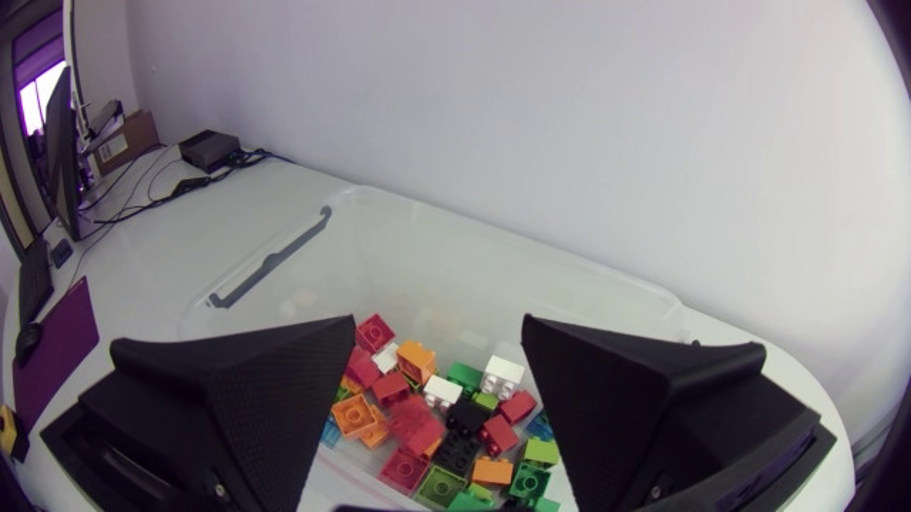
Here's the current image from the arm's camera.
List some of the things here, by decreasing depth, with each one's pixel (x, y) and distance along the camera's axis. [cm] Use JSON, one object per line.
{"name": "red toy brick", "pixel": [372, 334], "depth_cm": 30.3}
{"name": "white toy brick", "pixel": [385, 360], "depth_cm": 28.9}
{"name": "white toy brick", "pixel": [439, 391], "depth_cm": 27.2}
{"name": "orange toy brick", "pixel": [417, 363], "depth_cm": 27.0}
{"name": "red toy brick", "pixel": [390, 388], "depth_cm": 26.6}
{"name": "red toy brick", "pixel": [518, 407], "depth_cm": 25.8}
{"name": "clear plastic bin", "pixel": [461, 288], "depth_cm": 25.5}
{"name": "white toy brick", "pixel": [501, 377], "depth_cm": 25.3}
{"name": "orange toy brick", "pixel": [353, 417], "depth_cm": 23.9}
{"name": "red toy brick", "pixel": [498, 437], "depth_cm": 23.6}
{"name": "green toy brick", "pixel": [544, 454], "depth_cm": 22.0}
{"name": "red toy brick", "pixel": [403, 471], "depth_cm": 21.8}
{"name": "orange toy brick", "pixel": [486, 470], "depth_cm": 21.2}
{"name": "green toy brick", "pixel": [440, 487], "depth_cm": 20.8}

